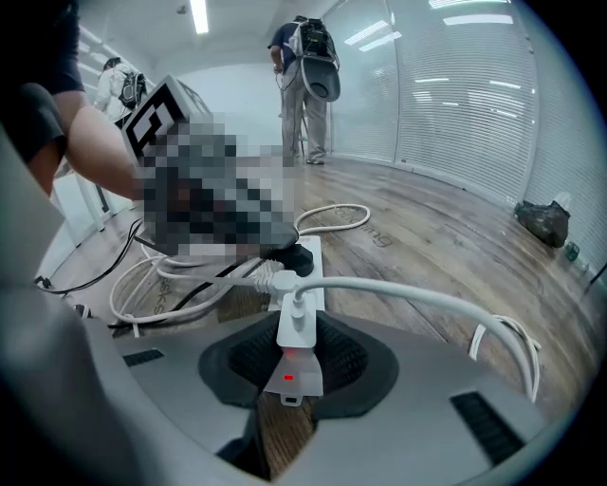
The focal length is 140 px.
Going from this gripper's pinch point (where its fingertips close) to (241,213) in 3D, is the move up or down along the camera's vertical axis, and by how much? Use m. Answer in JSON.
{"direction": "up", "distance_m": 0.079}

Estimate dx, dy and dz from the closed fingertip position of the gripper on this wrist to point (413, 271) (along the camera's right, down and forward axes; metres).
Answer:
(0.198, 0.002, 0.095)

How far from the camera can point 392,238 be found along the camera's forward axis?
279 mm

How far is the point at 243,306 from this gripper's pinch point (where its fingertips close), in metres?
0.113

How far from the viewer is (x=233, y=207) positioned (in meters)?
0.129

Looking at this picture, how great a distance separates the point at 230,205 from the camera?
5.03 inches

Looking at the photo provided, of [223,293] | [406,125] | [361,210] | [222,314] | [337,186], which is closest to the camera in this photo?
[222,314]

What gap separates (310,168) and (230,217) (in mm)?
1203

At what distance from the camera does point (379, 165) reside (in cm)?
134.5

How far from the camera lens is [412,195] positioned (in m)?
0.516

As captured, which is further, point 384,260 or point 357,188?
point 357,188

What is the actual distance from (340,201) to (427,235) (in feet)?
0.919

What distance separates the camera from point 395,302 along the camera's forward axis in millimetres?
165

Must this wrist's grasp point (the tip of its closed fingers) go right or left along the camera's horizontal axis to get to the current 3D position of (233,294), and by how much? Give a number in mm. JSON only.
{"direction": "left", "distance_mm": 94}

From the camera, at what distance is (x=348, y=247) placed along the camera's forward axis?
10.59 inches

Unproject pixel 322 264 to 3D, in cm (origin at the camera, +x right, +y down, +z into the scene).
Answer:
(3.8, 4.2, 23.7)

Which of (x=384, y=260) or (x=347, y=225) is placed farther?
(x=347, y=225)

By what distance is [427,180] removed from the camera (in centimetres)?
79.9

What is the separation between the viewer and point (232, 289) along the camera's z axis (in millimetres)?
205

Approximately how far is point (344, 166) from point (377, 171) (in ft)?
1.063

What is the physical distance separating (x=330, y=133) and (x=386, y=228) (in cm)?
247.4

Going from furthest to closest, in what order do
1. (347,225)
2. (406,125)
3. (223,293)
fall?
(406,125) > (347,225) > (223,293)

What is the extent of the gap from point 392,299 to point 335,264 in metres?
0.103

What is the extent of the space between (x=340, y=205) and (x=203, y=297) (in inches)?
16.22

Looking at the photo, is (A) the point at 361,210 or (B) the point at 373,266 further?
(A) the point at 361,210

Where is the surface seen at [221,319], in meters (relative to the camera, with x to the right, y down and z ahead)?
(-0.107, 0.109, 0.165)

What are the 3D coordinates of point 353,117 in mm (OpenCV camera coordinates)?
(703, -1631, 1505)
